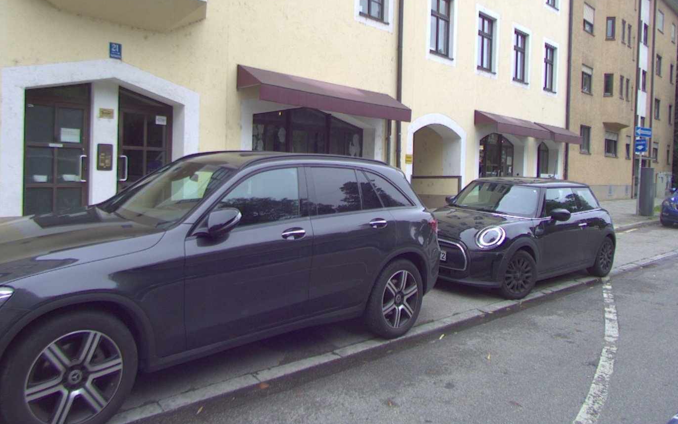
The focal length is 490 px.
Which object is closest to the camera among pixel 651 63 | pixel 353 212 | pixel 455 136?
pixel 353 212

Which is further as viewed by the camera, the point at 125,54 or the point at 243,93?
the point at 243,93

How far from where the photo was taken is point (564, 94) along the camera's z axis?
2177 cm

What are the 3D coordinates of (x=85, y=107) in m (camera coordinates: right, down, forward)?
(-4.22, -1.66, 7.75)

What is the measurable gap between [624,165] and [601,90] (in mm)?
5407

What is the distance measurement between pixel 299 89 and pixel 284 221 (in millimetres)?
6489

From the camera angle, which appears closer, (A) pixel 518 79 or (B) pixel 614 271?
(B) pixel 614 271

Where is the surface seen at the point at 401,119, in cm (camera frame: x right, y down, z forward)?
(162, -233, 1290)

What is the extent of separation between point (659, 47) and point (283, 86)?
32495mm

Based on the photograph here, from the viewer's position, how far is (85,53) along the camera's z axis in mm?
7317

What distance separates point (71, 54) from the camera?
23.6 ft

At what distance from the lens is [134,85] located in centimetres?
807

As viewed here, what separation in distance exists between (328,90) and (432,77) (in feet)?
16.7

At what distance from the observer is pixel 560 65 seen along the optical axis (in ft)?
70.0

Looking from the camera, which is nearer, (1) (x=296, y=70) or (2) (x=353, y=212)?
(2) (x=353, y=212)

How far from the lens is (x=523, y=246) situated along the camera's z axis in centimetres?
645

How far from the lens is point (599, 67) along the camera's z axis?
80.8 feet

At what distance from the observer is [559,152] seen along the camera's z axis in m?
22.0

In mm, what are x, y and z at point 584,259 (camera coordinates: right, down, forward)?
(3463, 625, 7415)

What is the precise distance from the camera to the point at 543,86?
66.3 feet

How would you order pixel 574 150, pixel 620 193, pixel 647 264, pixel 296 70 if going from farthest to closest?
pixel 620 193, pixel 574 150, pixel 296 70, pixel 647 264

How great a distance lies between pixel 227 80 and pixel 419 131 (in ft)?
30.2

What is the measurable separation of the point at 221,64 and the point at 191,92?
0.87 meters
